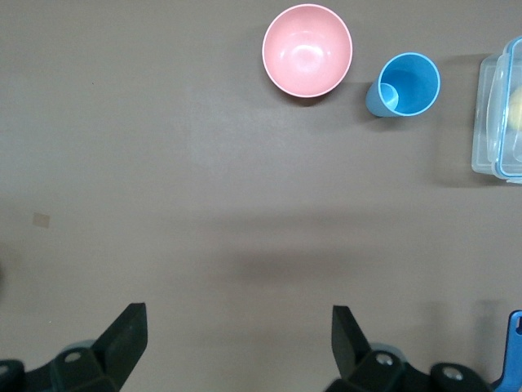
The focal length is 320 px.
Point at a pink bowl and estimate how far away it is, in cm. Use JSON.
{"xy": [307, 42], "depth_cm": 50.7}
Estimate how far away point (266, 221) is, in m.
0.556
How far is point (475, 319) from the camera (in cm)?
56.7
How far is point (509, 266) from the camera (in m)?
0.554
